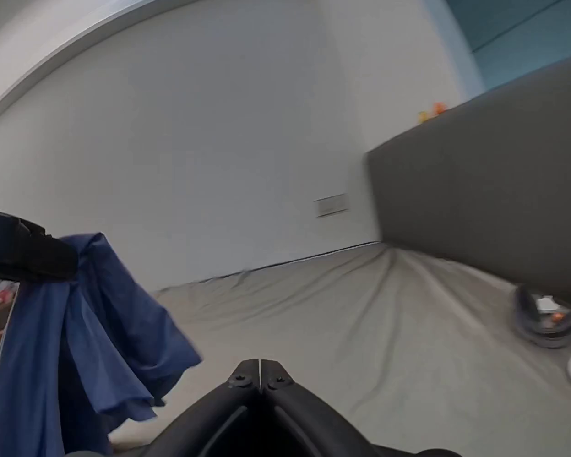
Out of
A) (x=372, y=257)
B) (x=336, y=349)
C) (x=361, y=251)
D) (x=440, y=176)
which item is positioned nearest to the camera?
(x=336, y=349)

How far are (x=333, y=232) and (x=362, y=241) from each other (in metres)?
0.18

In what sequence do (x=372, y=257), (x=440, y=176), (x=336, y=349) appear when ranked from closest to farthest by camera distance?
(x=336, y=349) → (x=440, y=176) → (x=372, y=257)

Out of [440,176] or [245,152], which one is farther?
[245,152]

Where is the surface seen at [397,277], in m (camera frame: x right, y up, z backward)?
(0.372, -0.153, -0.803)

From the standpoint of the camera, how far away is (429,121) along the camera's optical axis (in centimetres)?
73.0

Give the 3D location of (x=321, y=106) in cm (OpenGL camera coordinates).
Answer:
(21.1, 69.5, -137.7)

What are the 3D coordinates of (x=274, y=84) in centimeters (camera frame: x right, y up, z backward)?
(-4.6, 82.5, -135.1)

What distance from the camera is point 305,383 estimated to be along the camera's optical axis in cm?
41.7

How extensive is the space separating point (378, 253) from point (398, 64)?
1.16m

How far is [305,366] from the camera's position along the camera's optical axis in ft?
1.54

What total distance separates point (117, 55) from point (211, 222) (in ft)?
4.45

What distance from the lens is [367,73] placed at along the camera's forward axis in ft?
4.30

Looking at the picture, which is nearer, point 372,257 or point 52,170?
point 372,257

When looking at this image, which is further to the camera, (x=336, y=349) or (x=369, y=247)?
(x=369, y=247)

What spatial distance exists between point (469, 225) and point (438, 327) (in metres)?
0.37

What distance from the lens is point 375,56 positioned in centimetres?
128.1

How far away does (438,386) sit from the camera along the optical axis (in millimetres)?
314

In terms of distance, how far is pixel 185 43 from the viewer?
4.224 feet

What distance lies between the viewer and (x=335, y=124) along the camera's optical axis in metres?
1.39

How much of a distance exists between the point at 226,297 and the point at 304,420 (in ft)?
3.27

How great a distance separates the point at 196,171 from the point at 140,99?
620 millimetres

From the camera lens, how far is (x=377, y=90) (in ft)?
4.40
